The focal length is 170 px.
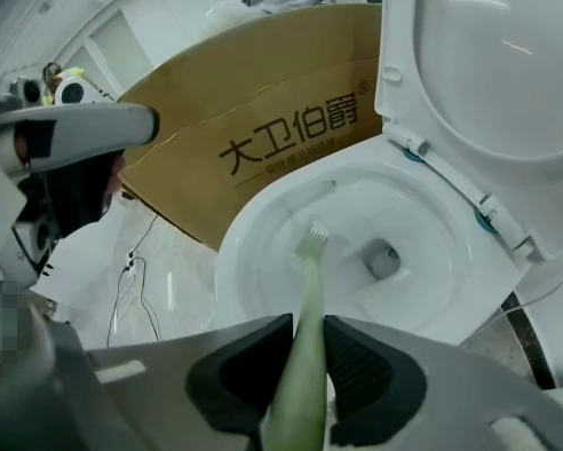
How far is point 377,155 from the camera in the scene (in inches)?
10.91

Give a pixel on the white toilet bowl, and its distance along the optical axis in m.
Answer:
(435, 300), 0.179 m

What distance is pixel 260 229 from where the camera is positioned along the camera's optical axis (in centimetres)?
30.7

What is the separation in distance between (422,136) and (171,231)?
1.254m

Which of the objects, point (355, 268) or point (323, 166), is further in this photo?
point (355, 268)

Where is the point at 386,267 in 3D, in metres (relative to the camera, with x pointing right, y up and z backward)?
(0.278, -0.112, -0.403)

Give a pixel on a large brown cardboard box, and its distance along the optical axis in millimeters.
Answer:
[275, 94], 292 millimeters

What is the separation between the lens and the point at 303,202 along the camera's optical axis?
33.9cm

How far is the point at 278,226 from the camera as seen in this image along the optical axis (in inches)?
13.21

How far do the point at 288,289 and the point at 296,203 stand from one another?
0.161 metres

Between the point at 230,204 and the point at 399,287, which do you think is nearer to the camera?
the point at 399,287

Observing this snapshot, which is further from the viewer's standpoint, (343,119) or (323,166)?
(343,119)

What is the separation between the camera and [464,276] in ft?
0.462

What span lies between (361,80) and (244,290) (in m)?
0.473

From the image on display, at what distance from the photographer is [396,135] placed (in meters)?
0.243

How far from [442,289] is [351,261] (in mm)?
213

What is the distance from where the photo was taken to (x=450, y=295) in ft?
0.519

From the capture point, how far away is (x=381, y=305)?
0.826 feet

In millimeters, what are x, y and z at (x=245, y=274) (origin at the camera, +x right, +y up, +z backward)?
(-58, -77, -271)

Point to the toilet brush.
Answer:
[307, 322]
